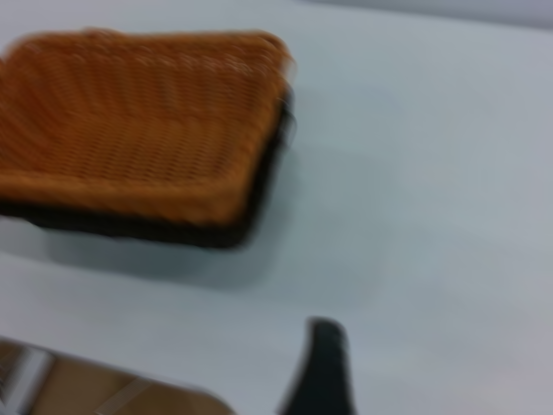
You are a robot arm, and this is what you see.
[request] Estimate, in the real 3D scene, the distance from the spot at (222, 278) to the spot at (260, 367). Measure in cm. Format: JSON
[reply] {"answer_cm": 9.7}
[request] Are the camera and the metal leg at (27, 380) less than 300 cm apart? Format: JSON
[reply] {"answer": true}
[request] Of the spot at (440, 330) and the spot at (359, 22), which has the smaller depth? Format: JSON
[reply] {"answer": "spot at (440, 330)"}
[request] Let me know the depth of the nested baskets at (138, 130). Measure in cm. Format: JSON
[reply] {"answer_cm": 60.4}
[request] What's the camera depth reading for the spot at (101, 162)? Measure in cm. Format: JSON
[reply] {"answer_cm": 58.5}
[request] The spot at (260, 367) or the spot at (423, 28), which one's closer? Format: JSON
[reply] {"answer": "spot at (260, 367)"}
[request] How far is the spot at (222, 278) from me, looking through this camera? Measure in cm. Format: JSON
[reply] {"answer_cm": 52.4}
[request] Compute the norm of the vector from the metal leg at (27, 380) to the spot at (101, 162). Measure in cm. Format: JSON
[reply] {"answer_cm": 94.6}
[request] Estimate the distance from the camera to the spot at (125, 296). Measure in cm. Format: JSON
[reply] {"answer_cm": 52.1}
